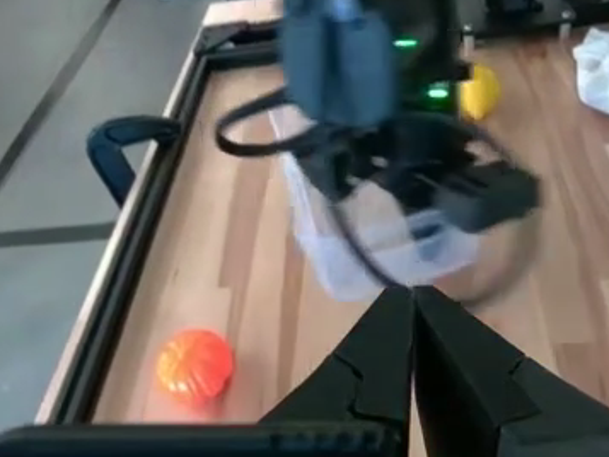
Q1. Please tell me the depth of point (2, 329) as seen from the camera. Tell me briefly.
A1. Seen from the camera, point (2, 329) lies at a depth of 1.70 m.

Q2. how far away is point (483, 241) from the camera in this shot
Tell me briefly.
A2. Along the camera's viewing axis, point (483, 241) is 0.43 m out.

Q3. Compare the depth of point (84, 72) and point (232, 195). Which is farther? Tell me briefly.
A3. Ranking point (84, 72) and point (232, 195) by depth, the farther comes out as point (84, 72).

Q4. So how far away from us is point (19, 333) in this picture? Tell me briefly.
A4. The estimated depth of point (19, 333) from the camera is 1.67 m.

